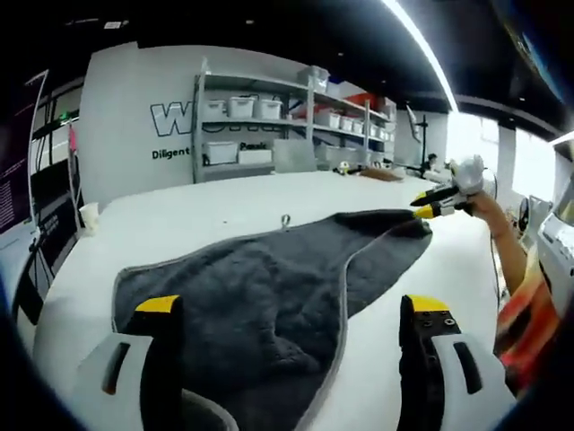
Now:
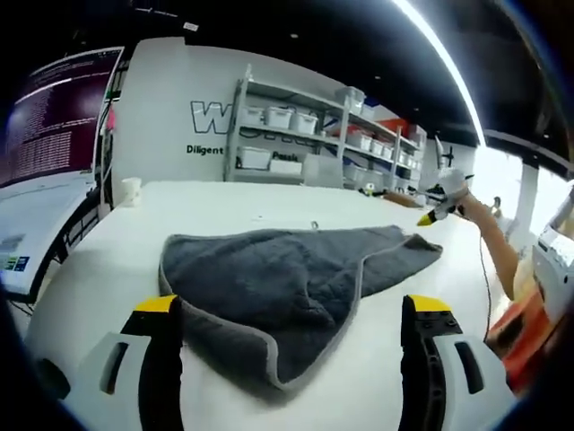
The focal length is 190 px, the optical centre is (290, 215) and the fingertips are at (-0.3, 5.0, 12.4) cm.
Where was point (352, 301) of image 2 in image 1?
[337, 331]
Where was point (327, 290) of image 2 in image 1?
[303, 322]
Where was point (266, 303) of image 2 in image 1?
[227, 354]
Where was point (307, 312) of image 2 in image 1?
[278, 363]
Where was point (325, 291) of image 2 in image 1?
[300, 324]
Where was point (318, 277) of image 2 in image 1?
[292, 301]
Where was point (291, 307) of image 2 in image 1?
[258, 360]
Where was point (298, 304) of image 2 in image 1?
[265, 356]
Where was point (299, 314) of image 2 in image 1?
[268, 368]
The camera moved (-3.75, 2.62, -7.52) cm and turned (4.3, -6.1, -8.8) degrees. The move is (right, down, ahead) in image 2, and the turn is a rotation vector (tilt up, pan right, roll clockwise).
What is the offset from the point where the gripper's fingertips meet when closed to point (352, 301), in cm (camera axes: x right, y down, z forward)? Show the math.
In image 1: (337, 331)
Lens distortion: too large to triangulate
Depth by eye ≈ 21.5 cm
Right of the camera ≈ 7.8 cm
Down from the camera ≈ 10.9 cm
From the fingertips = (right, down, depth) - fingertips = (7.8, 10.9, 21.5) - (-0.3, 5.0, 12.4) = (8.1, 5.9, 9.1) cm
Between the fingers? no
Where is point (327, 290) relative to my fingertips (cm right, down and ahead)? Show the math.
In image 1: (303, 322)
Lens distortion: too large to triangulate
Depth by eye ≈ 24.1 cm
Right of the camera ≈ 5.0 cm
Down from the camera ≈ 10.2 cm
From the fingertips = (right, down, depth) - fingertips = (5.0, 10.2, 24.1) - (-0.3, 5.0, 12.4) = (5.3, 5.2, 11.7) cm
Between the fingers? no
